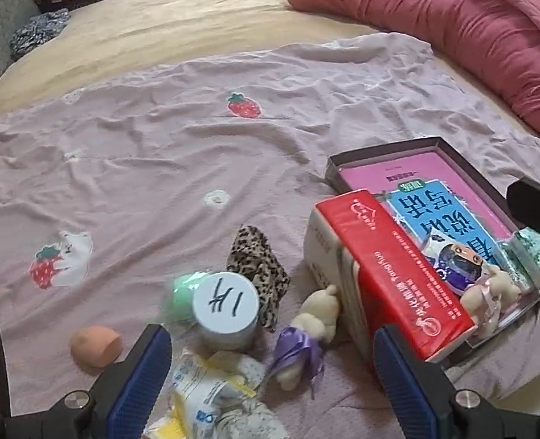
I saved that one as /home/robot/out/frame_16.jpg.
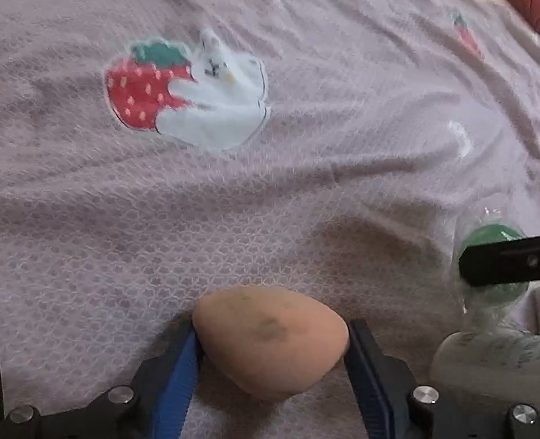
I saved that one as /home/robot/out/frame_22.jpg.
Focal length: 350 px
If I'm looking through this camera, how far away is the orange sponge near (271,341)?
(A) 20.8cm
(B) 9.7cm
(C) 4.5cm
B
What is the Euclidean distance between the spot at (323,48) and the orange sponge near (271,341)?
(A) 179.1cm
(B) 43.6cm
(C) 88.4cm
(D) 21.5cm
D
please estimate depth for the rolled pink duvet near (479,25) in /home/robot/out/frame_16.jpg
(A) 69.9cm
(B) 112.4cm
A
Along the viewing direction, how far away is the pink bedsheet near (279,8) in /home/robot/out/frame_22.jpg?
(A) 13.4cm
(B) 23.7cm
B
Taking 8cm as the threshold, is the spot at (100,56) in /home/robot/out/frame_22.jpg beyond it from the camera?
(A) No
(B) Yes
B
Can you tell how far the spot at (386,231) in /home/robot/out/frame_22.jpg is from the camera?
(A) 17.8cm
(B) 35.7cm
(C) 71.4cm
A
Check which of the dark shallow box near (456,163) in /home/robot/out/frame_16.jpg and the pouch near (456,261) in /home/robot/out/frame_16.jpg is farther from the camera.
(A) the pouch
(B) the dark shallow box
B
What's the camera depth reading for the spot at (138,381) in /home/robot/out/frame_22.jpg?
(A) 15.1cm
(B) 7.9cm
B
